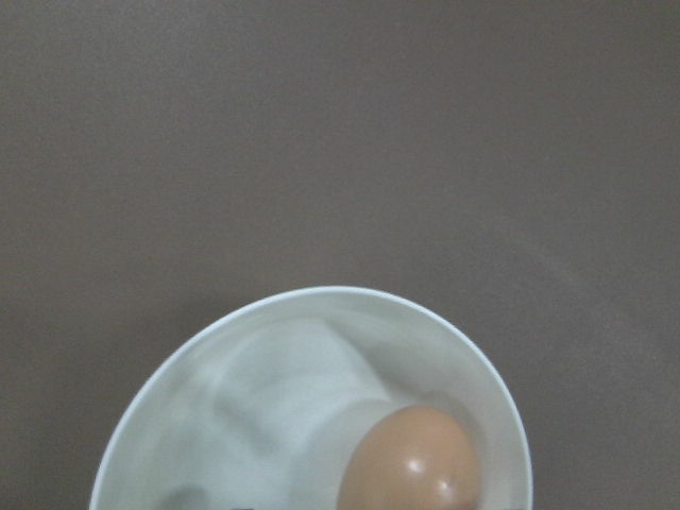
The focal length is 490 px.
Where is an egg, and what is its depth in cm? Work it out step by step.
Location: (410, 463)
Opposite edges: (351, 456), (480, 456)
Apparent span = 480 - 351 = 129 px
True span ≈ 4.0 cm
Distance = focal length · true span / apparent span = 490 · 4.0 / 129 = 15.2 cm
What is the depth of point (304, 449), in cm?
17.1
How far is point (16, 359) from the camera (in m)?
0.16
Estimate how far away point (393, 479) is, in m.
0.15
